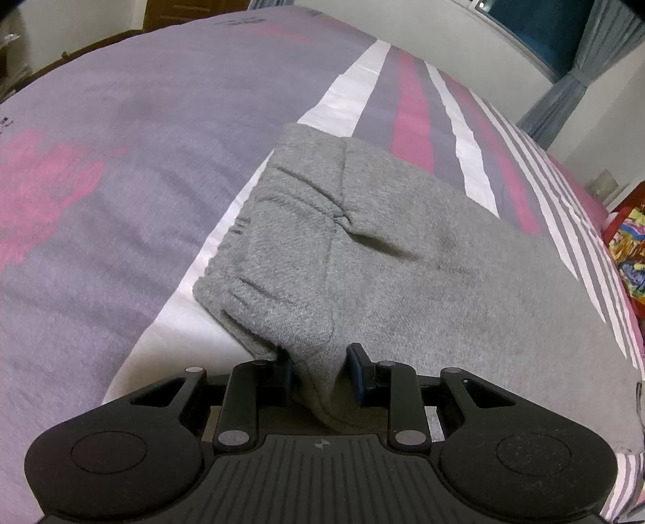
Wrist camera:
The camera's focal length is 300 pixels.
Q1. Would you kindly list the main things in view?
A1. There is a grey piece of fabric, a striped sheet on a bed, a black gripper, a curtain by a window and a colourful item at the right edge.

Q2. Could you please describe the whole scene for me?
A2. A black gripper is at the bottom of the view, facing a grey piece of clothing or cloth that lies on a bed. The bed has a greyish-purple sheet with white and pink stripes. Behind it are pale walls, part of a brown door and a window with a blue-grey curtain.

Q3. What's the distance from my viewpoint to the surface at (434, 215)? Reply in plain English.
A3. 20.1 centimeters, roughly.

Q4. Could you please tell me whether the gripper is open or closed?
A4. It is open.

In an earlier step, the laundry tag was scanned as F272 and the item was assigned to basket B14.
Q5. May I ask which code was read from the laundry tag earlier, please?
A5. F272

